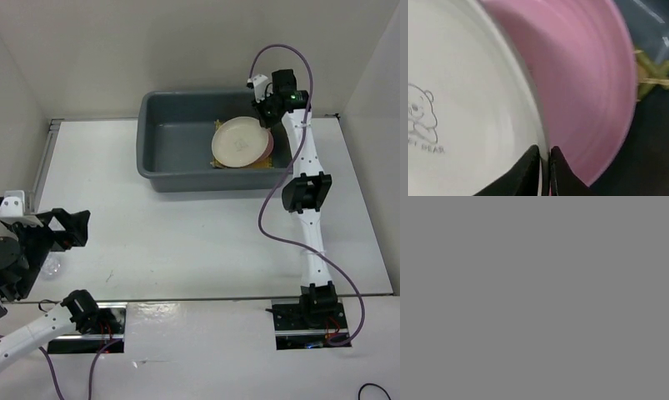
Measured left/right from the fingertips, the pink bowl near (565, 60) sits 1.2 cm to the right.
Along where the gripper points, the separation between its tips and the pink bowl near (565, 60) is 10.1 cm.
